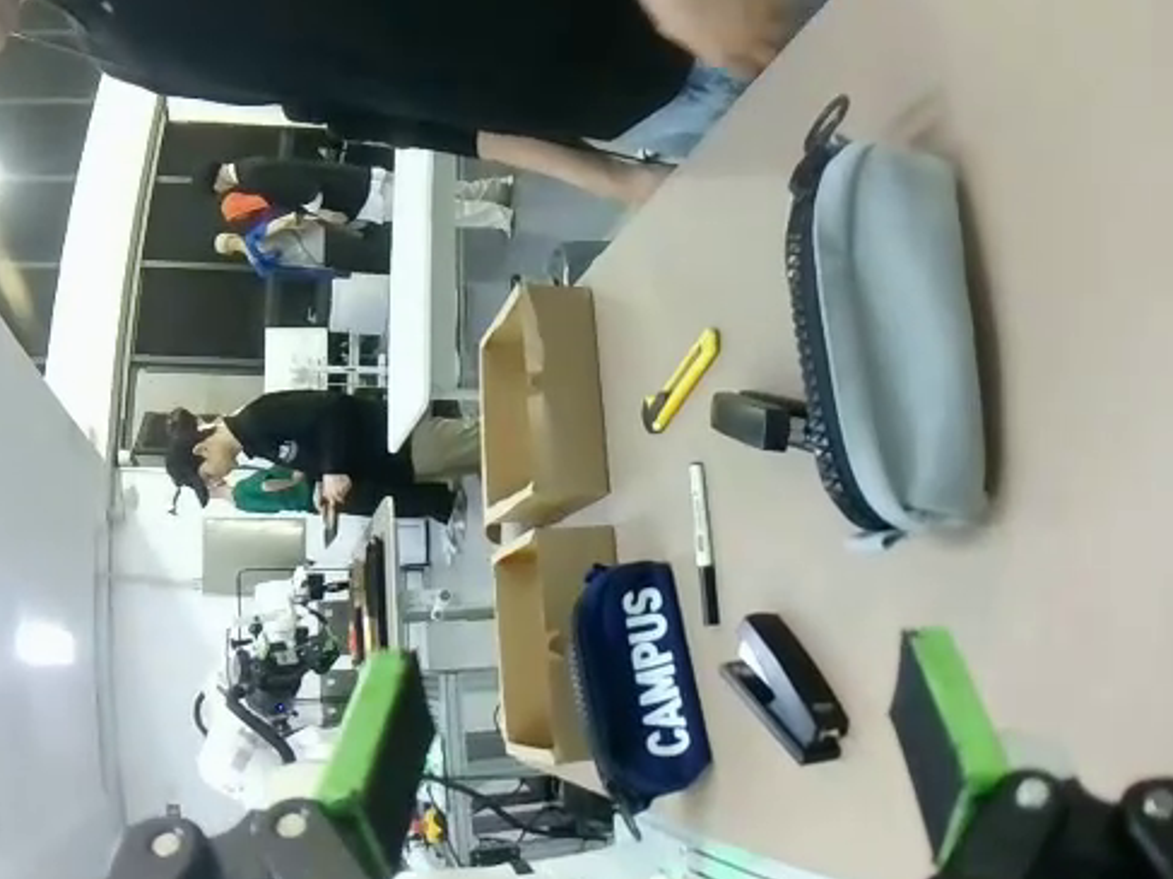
the navy pouch at (646, 680) maximum length = 20.8 centimeters
grip width for the navy pouch at (646, 680) = 10.0 centimeters
measured depth of the stapler at (786, 685) = 55.2 centimeters
